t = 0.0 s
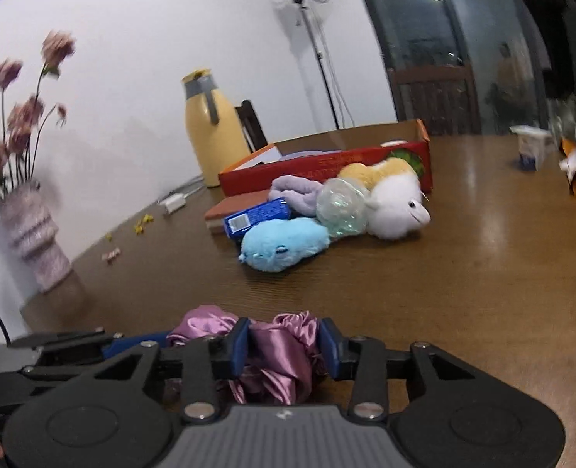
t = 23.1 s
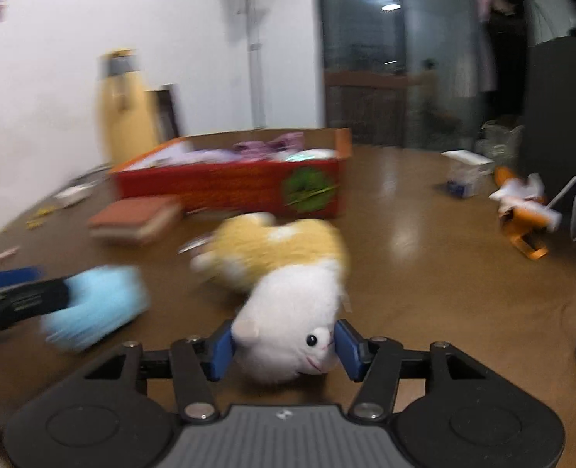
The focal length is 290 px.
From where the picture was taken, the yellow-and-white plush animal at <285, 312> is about 13.1 centimeters away.
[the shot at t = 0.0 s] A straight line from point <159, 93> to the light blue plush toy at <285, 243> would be 94.1 centimeters long.
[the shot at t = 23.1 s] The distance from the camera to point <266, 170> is 32.1 centimeters.
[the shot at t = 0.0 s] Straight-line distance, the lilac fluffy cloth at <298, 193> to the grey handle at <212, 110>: 41.8 centimeters.
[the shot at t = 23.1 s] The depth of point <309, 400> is 14.6 centimeters.
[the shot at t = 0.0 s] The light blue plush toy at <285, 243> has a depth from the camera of 26.4 centimeters.
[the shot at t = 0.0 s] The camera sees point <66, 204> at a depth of 60.9 centimeters.
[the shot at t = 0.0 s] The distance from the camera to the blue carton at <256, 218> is 32.5 centimeters.
